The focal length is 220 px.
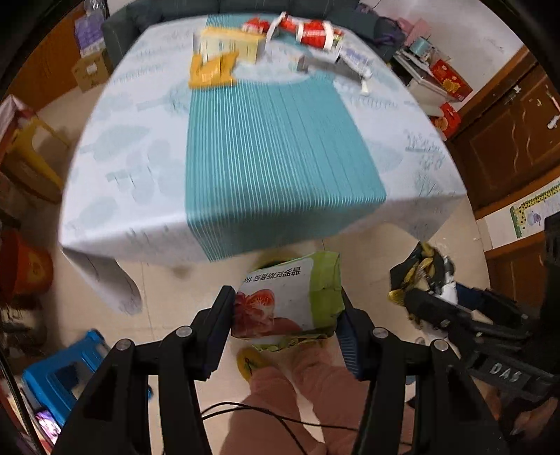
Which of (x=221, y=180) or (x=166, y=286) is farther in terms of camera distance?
(x=166, y=286)

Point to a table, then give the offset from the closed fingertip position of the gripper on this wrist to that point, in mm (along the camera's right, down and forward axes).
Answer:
(139, 217), offset (-135, -53, 47)

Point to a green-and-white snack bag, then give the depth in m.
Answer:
(290,298), 0.095 m

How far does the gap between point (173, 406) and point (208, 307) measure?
0.80 meters

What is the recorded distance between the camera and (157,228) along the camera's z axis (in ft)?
0.60

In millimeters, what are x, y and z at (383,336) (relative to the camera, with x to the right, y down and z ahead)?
(40, 39, 70)

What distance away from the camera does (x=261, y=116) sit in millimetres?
239

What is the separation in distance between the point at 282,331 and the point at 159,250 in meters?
0.19

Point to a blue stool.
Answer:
[59,377]

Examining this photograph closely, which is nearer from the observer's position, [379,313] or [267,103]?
[267,103]

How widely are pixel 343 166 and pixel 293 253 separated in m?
0.67

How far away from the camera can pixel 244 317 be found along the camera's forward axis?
104 millimetres

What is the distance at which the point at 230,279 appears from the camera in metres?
0.81

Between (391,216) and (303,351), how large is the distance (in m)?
0.67

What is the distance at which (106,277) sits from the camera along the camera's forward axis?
248 millimetres

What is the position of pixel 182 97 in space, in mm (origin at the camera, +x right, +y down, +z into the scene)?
(-133, -189, 229)

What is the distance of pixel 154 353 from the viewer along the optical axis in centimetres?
6.6

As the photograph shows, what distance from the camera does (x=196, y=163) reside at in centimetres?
20.4

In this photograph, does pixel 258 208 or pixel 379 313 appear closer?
pixel 258 208

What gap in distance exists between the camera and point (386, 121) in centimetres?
29.1
